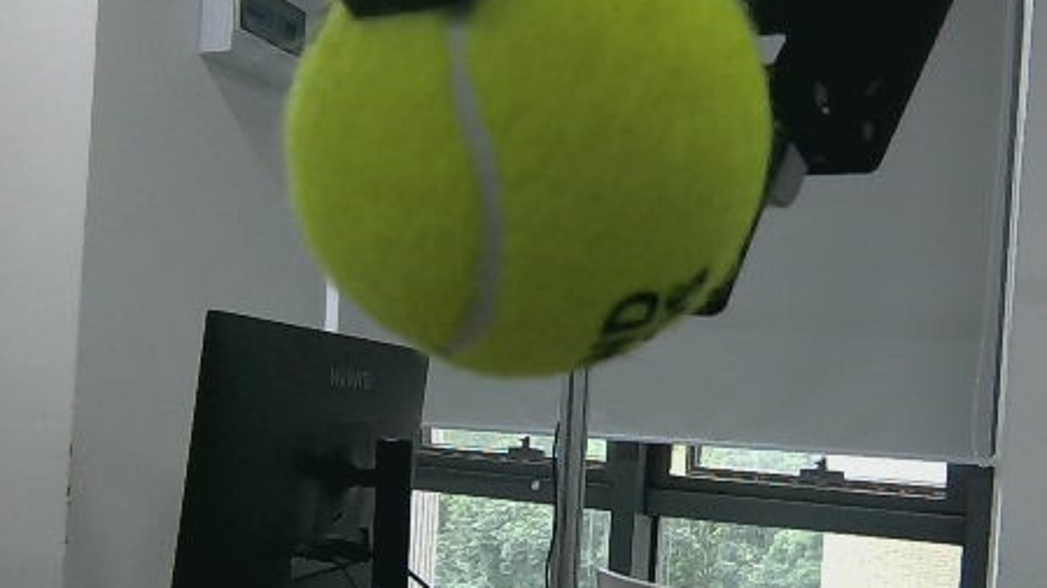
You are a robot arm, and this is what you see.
Hey, how wide's the yellow-green tennis ball at [532, 162]?
1. 4 centimeters 2. 7 centimeters

2.

Need depth of the yellow-green tennis ball at [532, 162] from the camera.
1. 8 centimeters 2. 14 centimeters

2.

